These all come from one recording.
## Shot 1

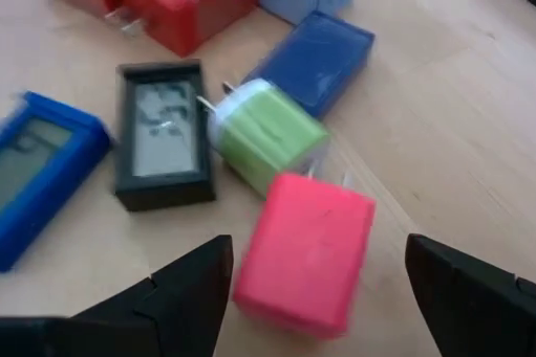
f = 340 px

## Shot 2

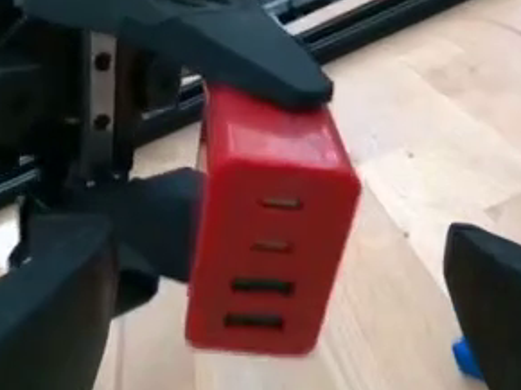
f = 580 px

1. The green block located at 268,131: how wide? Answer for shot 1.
3.7 centimeters
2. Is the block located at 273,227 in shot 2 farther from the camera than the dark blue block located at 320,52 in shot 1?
nope
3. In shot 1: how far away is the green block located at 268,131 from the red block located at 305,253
4.3 centimeters
